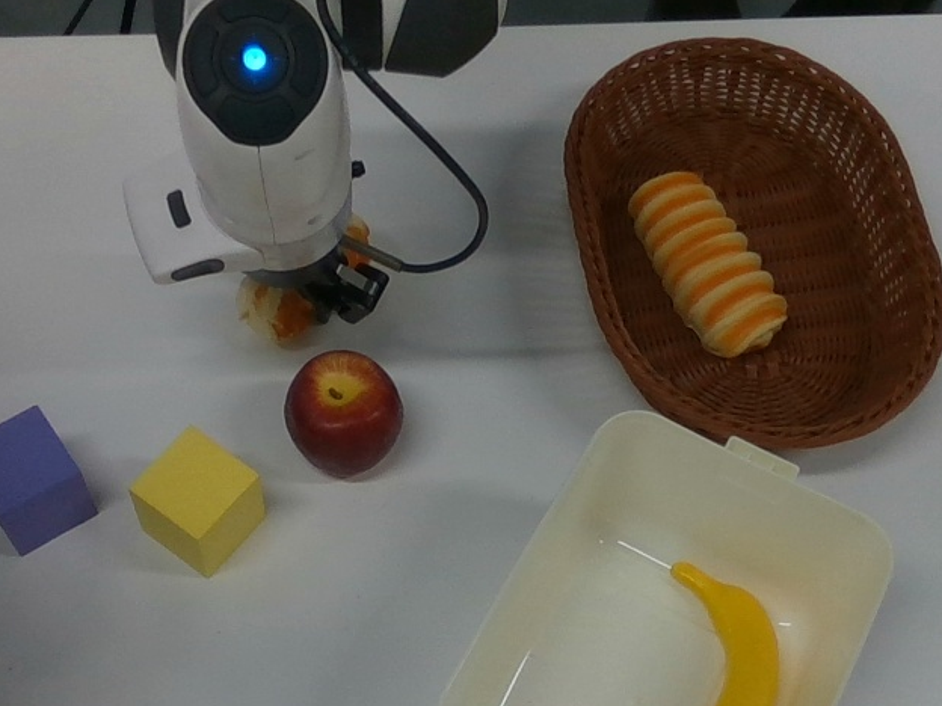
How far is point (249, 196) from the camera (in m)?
0.68
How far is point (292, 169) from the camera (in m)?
0.66
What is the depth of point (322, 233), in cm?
75.9
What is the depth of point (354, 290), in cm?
89.0
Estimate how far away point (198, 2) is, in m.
0.65
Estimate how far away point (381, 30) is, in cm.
69.4
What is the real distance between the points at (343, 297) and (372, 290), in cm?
5.3
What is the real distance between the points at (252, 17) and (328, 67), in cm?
4.1
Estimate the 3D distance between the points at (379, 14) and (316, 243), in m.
0.14
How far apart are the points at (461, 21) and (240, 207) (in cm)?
14.8
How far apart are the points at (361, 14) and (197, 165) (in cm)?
11.5
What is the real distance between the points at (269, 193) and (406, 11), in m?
0.12
